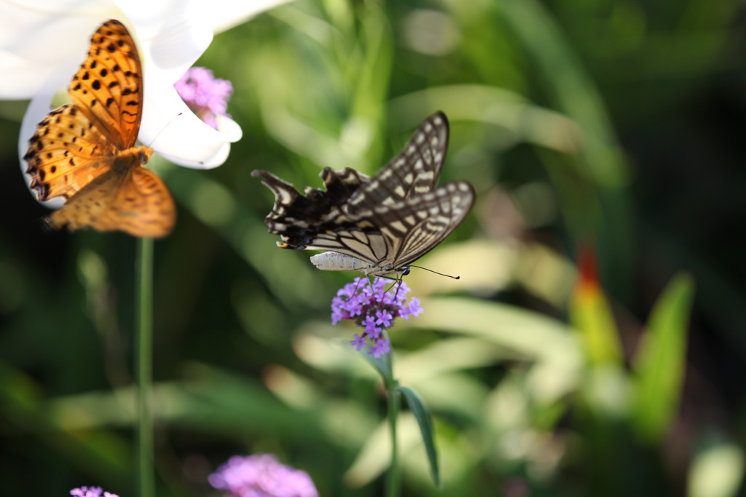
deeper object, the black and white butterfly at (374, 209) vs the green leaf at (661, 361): the green leaf
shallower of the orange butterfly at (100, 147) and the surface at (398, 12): the orange butterfly at (100, 147)
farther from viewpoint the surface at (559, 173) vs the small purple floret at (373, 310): the surface at (559, 173)
